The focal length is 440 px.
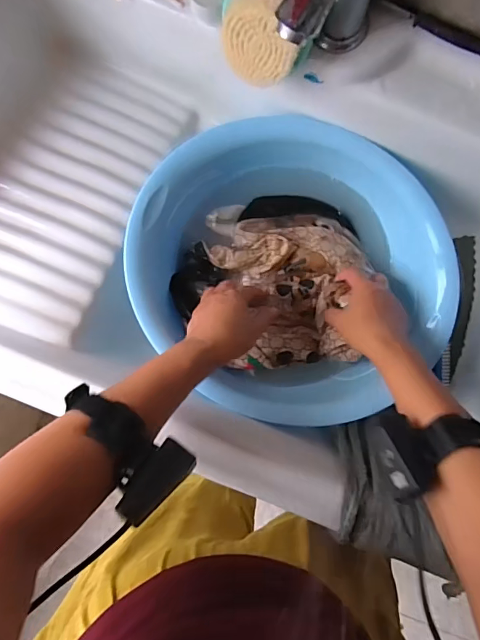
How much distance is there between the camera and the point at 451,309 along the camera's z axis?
1.725 feet

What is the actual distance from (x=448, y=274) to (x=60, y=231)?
0.477 m

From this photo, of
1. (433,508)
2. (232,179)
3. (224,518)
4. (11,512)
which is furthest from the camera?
(224,518)

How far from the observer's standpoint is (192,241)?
0.591m

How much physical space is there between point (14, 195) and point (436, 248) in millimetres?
520

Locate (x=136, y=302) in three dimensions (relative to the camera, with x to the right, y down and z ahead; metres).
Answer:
(-0.121, -0.020, 0.527)

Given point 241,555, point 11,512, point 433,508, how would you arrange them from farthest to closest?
point 241,555
point 433,508
point 11,512

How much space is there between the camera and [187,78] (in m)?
0.577

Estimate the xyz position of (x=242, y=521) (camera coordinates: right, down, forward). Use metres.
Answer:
(0.004, 0.308, 0.673)

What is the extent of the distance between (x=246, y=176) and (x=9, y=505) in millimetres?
447

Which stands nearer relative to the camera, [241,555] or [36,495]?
[36,495]

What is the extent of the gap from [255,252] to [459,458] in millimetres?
346

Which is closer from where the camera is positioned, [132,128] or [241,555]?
[241,555]

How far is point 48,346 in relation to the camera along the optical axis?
510mm

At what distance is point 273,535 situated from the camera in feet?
1.542

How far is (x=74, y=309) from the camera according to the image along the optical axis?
1.738 ft

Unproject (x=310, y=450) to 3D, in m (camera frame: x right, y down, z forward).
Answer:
(0.077, 0.143, 0.480)

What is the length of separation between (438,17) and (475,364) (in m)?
0.410

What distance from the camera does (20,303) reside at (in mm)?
526

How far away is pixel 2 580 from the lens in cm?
28.1

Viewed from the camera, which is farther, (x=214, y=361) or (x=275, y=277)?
(x=275, y=277)

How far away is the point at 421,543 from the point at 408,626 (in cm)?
59.6

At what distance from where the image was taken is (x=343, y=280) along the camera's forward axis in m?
0.558
